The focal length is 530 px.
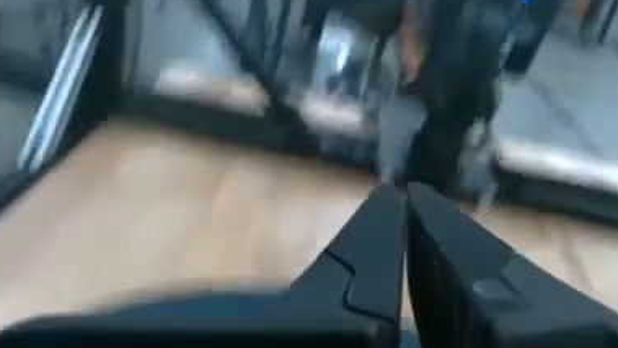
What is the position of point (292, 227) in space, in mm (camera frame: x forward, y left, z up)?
(454, 13, -44)

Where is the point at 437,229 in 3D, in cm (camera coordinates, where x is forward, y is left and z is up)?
(8.2, -2.0, -0.8)

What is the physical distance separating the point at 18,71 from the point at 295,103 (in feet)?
0.96

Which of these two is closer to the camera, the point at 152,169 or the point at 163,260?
the point at 163,260

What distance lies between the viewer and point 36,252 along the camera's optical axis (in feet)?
1.23

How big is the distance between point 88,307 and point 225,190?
0.545ft

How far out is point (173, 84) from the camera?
603 millimetres

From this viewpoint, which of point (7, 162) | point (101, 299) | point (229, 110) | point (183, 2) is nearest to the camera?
point (101, 299)

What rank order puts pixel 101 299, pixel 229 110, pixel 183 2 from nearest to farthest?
pixel 101 299
pixel 183 2
pixel 229 110

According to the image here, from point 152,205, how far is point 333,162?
0.20m

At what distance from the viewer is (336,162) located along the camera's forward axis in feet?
1.83

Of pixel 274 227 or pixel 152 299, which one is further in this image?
pixel 274 227

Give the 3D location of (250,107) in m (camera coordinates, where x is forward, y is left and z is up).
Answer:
(0.591, 0.065, 0.075)

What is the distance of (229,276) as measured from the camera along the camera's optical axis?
390 millimetres

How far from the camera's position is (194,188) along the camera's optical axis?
0.47 metres

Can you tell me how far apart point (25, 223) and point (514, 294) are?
0.41 meters

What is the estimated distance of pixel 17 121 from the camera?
1.637 ft

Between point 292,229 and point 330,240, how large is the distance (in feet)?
1.24

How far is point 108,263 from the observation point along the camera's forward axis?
1.243 ft

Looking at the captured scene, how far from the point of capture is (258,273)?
400 mm

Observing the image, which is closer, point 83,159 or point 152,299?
point 152,299

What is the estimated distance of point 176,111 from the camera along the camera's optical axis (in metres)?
0.56

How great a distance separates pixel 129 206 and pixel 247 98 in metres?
0.22
